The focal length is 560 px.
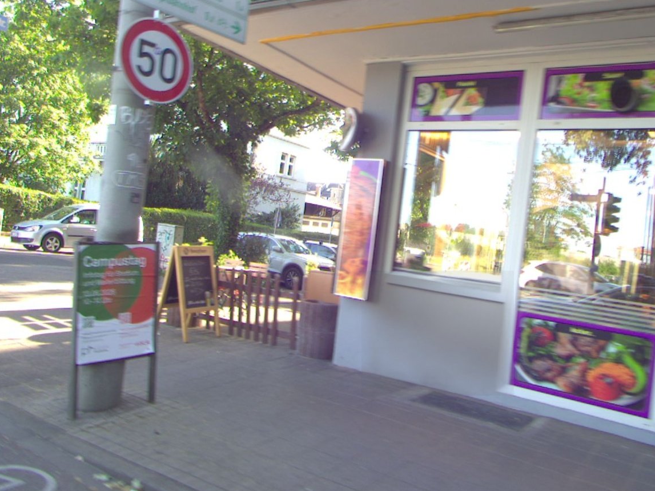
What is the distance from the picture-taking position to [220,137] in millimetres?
14019

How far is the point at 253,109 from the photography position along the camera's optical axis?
15.3 metres

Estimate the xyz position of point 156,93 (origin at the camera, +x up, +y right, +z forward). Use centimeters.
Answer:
(108, -126, 424)

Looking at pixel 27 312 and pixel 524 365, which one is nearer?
pixel 524 365

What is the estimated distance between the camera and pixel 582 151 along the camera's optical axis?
322 inches

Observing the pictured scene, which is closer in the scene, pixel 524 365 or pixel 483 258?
pixel 524 365

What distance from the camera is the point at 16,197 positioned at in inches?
886

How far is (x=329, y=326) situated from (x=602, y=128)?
133 inches

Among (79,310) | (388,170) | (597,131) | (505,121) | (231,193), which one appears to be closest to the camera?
(597,131)

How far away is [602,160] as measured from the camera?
26.4 ft

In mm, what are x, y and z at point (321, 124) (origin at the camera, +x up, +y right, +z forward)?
(2975, -128, 14485)

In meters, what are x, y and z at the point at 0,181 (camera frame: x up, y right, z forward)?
(2.76, -14.76, 26.01)

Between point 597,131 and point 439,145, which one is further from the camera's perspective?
point 439,145

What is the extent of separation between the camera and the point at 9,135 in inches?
892

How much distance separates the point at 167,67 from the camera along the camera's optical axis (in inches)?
168

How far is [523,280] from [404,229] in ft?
4.66

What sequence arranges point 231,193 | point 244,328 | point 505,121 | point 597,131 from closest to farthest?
point 597,131, point 505,121, point 244,328, point 231,193

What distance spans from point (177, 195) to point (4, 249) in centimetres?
1663

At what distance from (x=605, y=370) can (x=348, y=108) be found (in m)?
3.47

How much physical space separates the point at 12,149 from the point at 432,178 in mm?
19795

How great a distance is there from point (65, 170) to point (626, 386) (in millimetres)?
24418

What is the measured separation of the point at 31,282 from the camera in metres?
10.9

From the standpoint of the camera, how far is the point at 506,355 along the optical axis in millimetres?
5155
